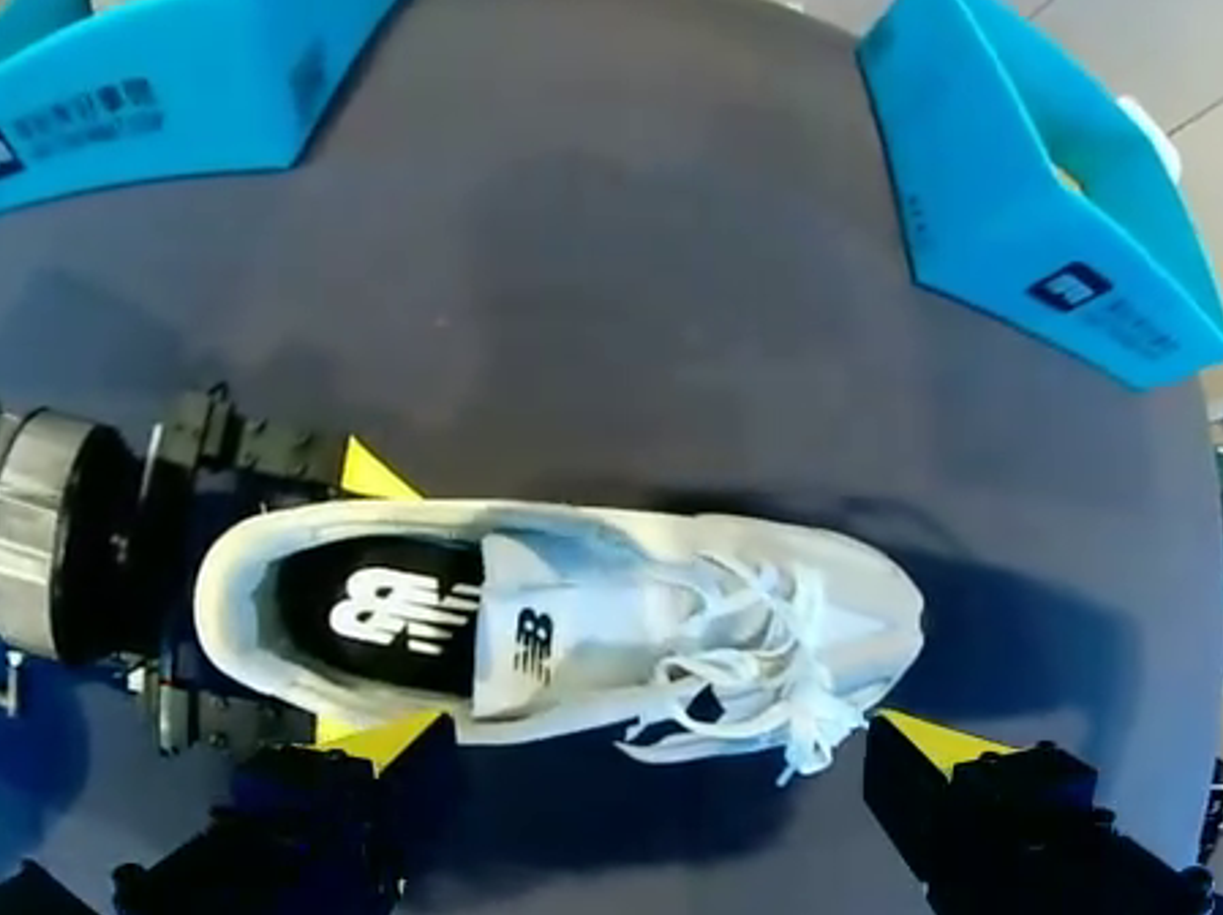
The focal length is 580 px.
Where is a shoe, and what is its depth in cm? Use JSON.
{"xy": [720, 633], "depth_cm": 18.9}
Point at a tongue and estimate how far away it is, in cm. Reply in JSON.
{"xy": [576, 619], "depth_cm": 15.9}
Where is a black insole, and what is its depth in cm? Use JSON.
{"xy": [382, 605], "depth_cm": 19.2}
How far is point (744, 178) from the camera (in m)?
0.324
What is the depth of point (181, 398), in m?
0.144
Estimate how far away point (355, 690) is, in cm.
16.9
